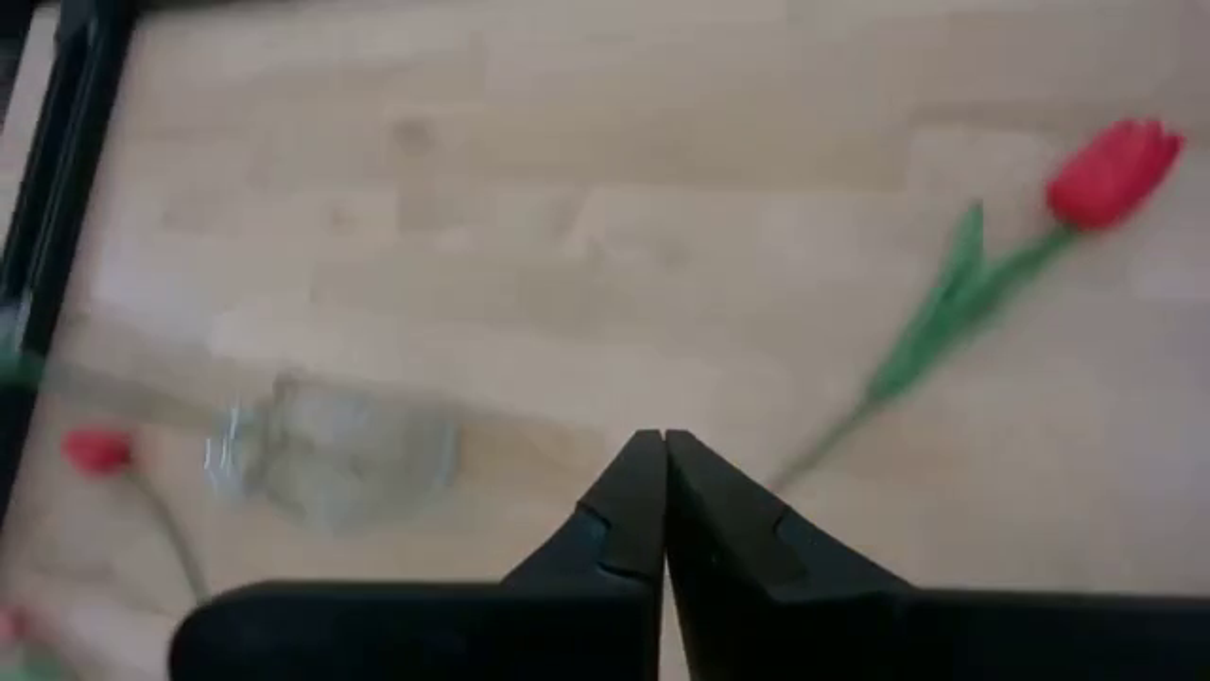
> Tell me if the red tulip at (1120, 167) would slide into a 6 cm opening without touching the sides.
Yes
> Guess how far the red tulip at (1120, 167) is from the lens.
About 9.4 in
